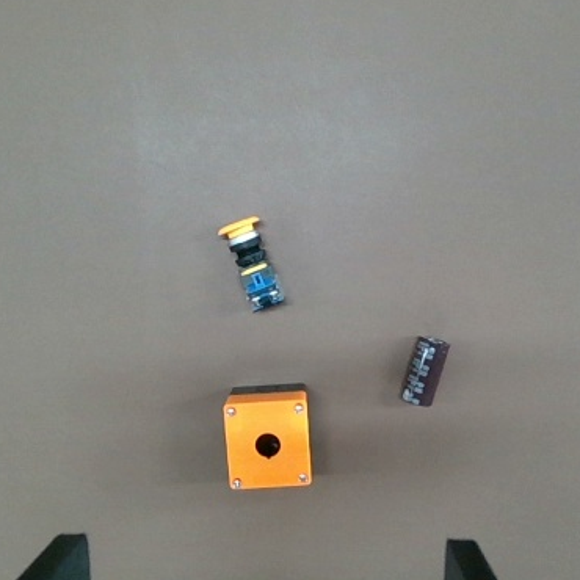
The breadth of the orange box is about 7.0 cm.
